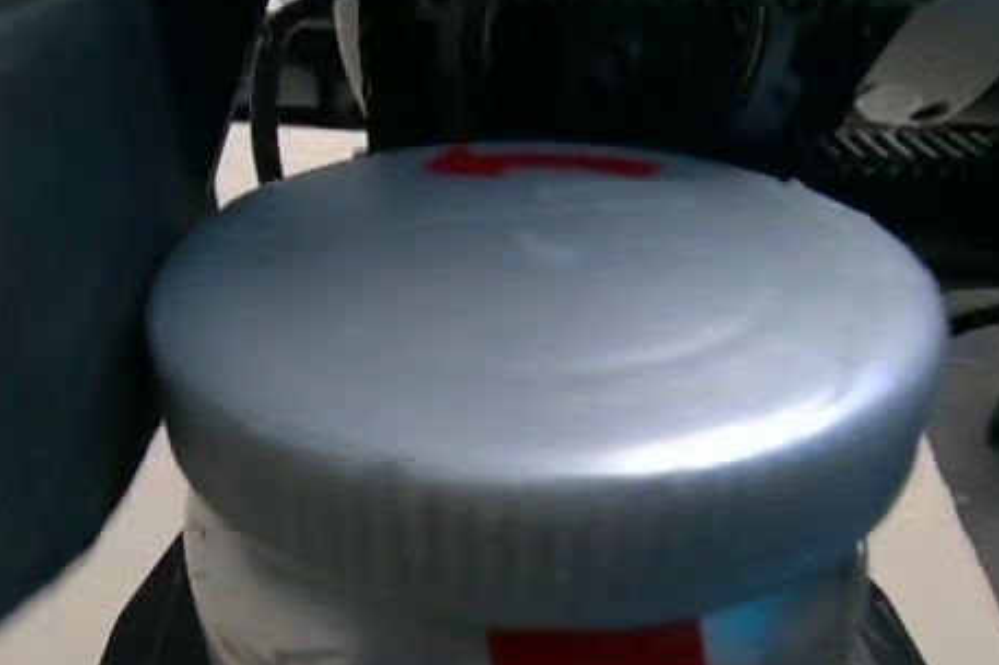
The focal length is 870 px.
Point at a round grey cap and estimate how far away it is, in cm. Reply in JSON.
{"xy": [547, 372], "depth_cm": 5.8}
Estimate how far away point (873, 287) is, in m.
0.066
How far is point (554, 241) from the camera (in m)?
0.072
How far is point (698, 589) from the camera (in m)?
0.055
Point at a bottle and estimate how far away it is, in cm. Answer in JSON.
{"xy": [538, 657], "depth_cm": 5.9}
